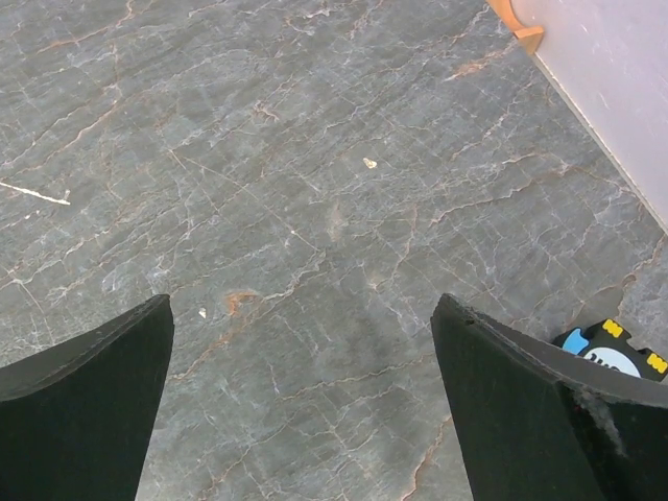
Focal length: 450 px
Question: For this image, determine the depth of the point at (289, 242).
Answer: 277 millimeters.

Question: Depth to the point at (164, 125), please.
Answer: 312 millimeters.

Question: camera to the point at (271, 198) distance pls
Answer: 290 millimeters.

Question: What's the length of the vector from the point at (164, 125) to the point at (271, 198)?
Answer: 100 millimeters.

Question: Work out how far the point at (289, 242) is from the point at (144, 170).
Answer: 114 millimeters.

